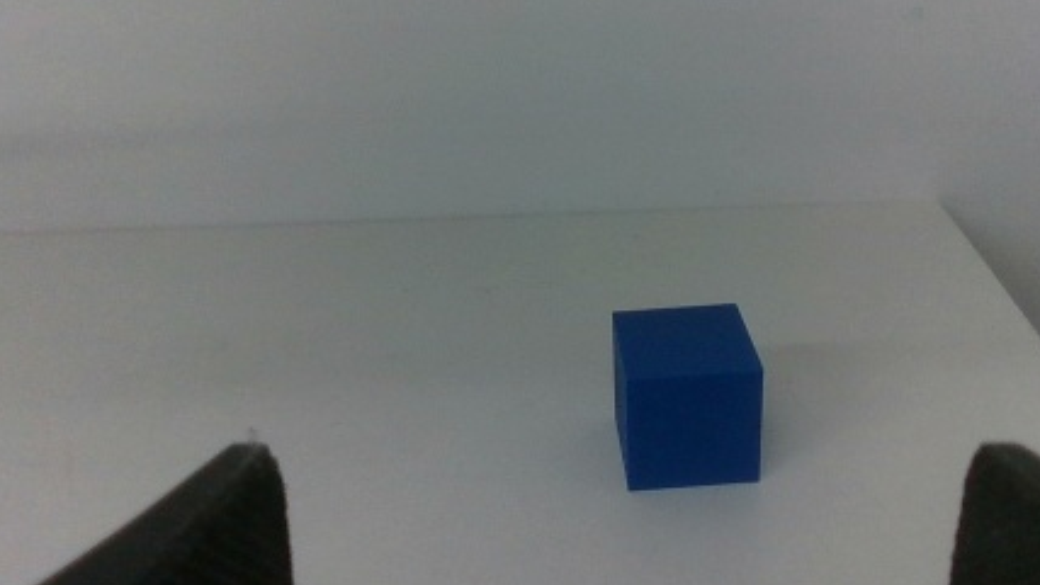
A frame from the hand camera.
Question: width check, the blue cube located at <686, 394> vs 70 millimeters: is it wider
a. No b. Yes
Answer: a

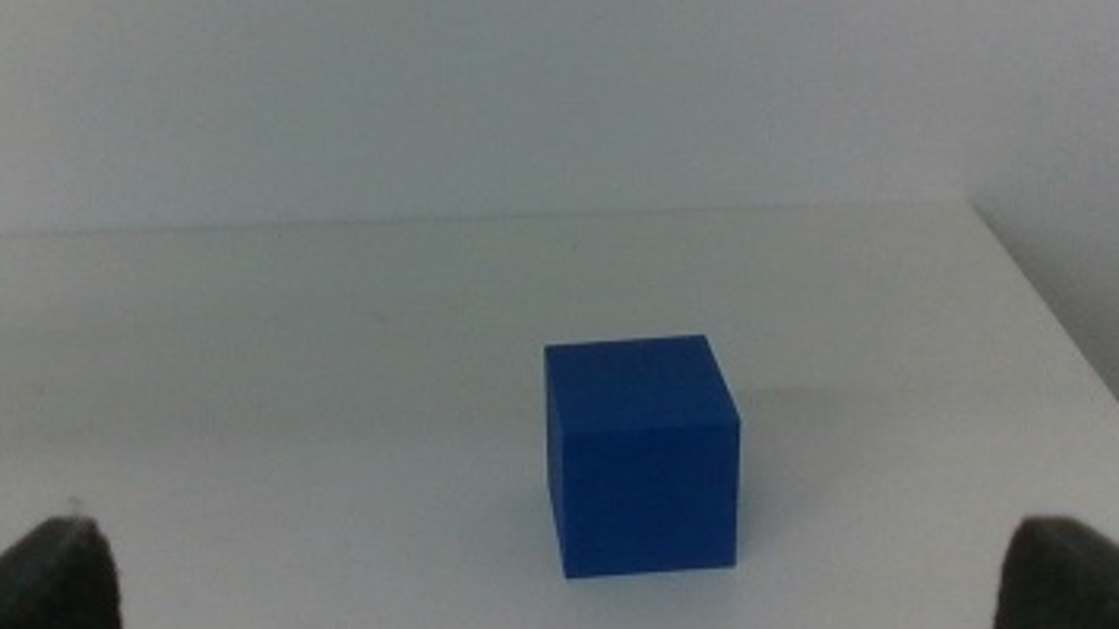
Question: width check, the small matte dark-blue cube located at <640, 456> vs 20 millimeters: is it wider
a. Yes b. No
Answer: a

